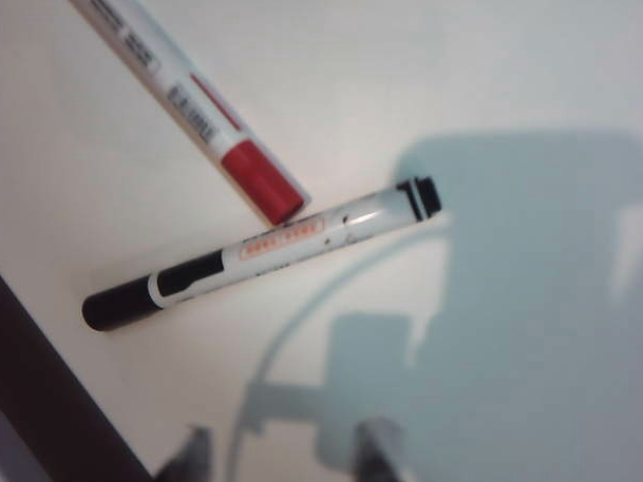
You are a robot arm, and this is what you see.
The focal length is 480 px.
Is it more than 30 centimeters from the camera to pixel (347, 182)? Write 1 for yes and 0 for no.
0
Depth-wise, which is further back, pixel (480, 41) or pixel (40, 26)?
pixel (40, 26)
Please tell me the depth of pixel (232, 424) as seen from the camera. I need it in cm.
19.6 centimeters
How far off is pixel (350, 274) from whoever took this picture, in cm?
17.9 centimeters
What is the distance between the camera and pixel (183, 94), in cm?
17.3 centimeters
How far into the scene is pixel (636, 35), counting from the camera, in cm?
15.2 centimeters
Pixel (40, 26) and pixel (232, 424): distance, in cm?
18.0 centimeters
